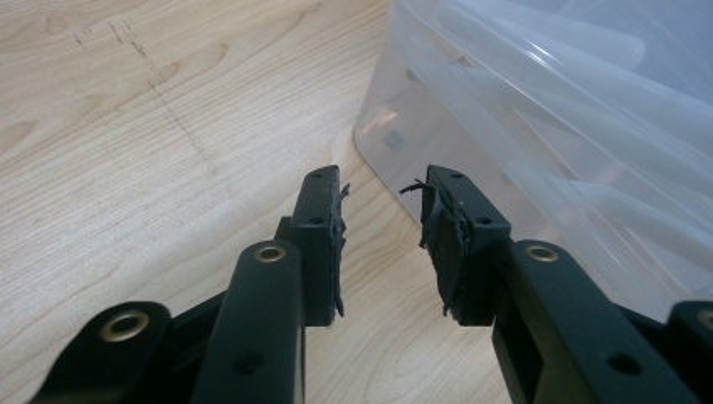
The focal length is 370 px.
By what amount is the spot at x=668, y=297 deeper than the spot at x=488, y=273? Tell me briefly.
Roughly 32 mm farther from the camera.
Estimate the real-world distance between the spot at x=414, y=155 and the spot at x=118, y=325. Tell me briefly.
155 mm or so.
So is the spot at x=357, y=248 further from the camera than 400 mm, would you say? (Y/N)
N
